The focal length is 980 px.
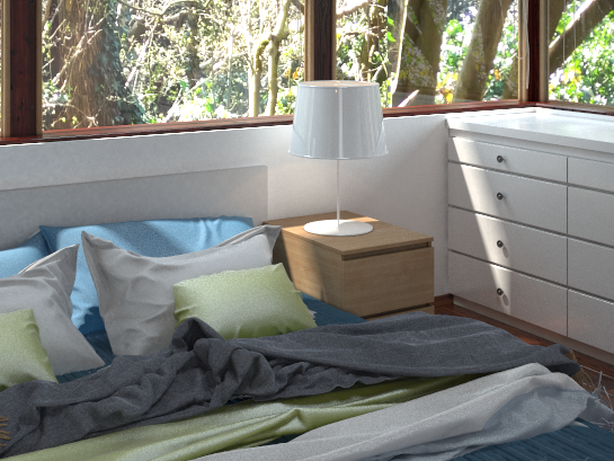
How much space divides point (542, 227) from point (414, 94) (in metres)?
0.92

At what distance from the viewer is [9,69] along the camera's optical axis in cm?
366

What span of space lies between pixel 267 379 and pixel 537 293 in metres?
1.97

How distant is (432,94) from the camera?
4791 mm

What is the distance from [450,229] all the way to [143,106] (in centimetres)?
162

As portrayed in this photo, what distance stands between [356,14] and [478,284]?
4.44 ft

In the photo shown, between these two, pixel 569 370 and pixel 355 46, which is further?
pixel 355 46

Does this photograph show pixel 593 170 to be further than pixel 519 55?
No

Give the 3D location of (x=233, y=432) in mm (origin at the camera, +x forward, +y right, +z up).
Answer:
(2527, -176, -471)

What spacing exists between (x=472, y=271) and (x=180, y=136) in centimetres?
155

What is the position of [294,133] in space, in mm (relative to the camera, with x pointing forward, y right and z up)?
(3919, -49, 380)

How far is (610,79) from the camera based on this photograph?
4710 mm

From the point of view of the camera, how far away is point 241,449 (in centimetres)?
246

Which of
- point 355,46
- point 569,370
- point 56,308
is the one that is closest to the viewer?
point 569,370

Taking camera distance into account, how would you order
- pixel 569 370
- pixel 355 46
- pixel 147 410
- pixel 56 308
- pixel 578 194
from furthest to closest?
pixel 355 46, pixel 578 194, pixel 56 308, pixel 569 370, pixel 147 410

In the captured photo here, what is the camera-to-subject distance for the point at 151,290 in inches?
131

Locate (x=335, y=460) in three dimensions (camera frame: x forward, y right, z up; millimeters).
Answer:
(2403, 64, -507)

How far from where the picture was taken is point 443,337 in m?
3.05

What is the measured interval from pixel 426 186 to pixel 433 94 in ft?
1.53

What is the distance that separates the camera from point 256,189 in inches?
163

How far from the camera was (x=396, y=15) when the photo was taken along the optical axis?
15.1ft

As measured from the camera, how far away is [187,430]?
2.58 meters
